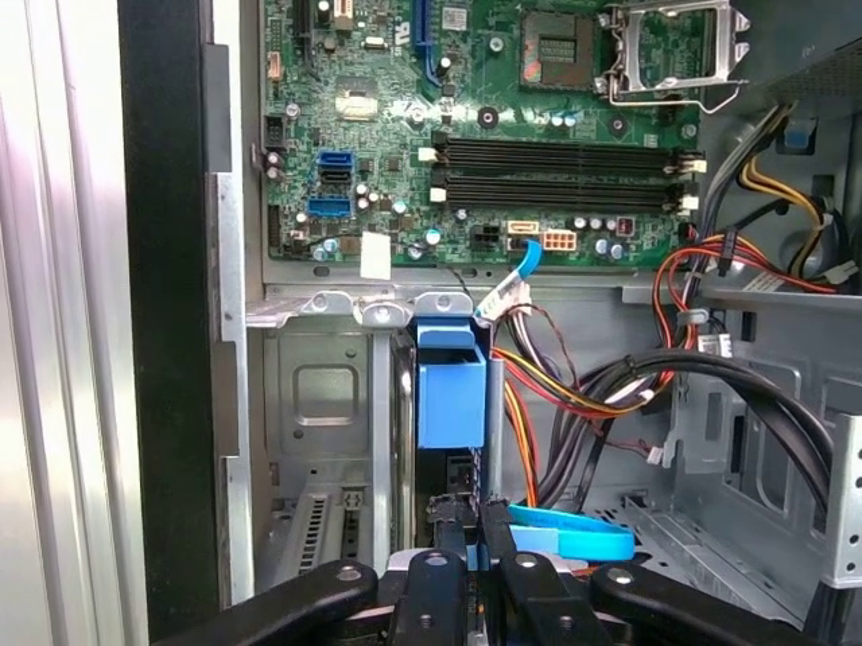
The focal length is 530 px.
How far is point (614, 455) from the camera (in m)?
0.35
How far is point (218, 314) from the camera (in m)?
0.14
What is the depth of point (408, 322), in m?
0.16
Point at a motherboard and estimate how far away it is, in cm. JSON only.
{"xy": [447, 127], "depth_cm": 29.8}
